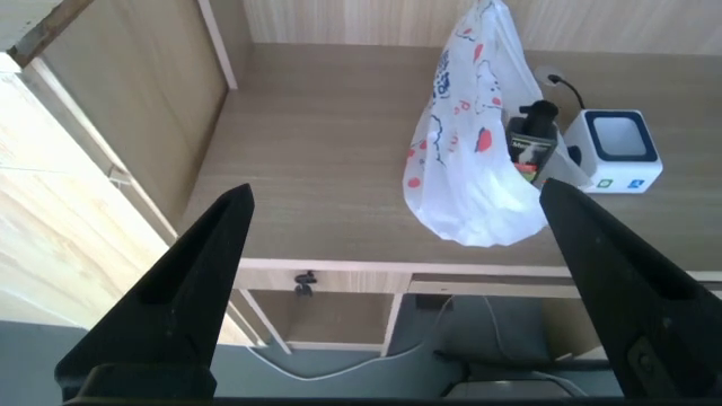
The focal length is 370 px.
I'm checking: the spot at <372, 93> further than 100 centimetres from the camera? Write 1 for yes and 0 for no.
0
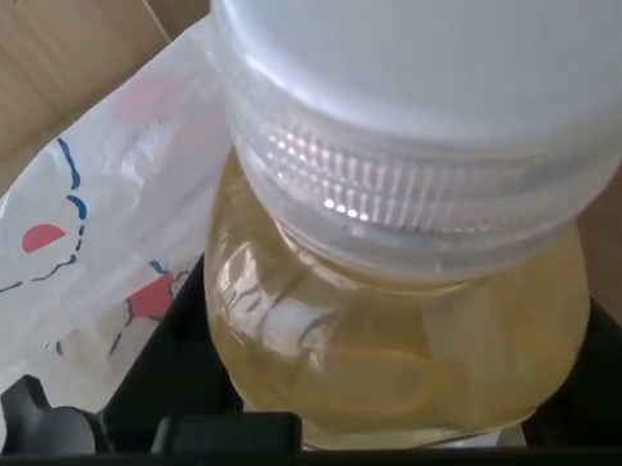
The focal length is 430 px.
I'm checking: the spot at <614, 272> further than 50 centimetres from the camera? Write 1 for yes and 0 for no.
0
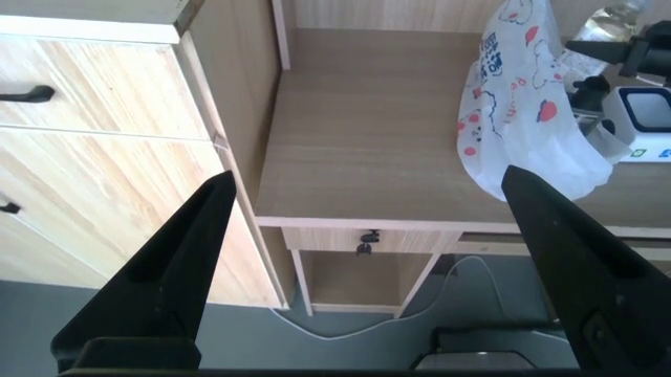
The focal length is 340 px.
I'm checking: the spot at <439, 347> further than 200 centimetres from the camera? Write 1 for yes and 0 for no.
0
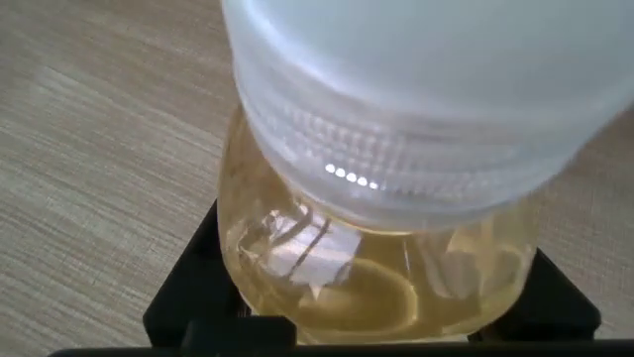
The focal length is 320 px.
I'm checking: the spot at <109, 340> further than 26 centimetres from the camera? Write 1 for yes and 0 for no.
0
